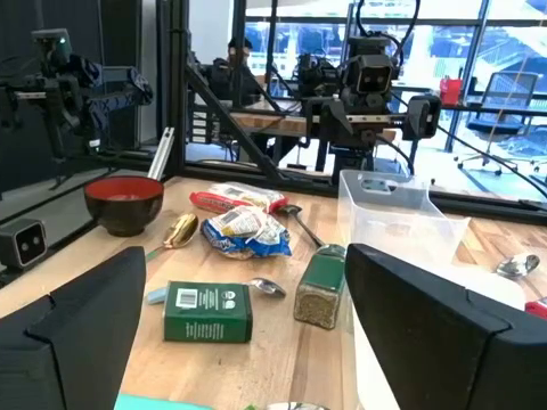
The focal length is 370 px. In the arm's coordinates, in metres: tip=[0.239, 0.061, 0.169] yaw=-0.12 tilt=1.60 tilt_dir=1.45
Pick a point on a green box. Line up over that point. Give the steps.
Green box: at (206, 313)
Where the gripper would land: below the picture
Error right in the picture ≈ -0.021 m
Error up in the picture ≈ 0.188 m
Picture right, in the arm's axes = (cos(yaw), sin(yaw)) = (cos(-0.12), sin(-0.12)) = (0.993, -0.120)
Picture up, in the arm's axes = (-sin(yaw), cos(yaw)) = (0.120, 0.993)
Move = error right · picture right + error up · picture up = -0.021 · (0.993, -0.120) + 0.188 · (0.120, 0.993) = (0.002, 0.189) m
New position = tip + move = (0.239, 0.061) + (0.002, 0.189) = (0.241, 0.250) m
Length of the move = √(0.002² + 0.189²) = 0.189 m
Lined up before the move (within 0.02 m)? 0.189 ≥ 0.02, so no
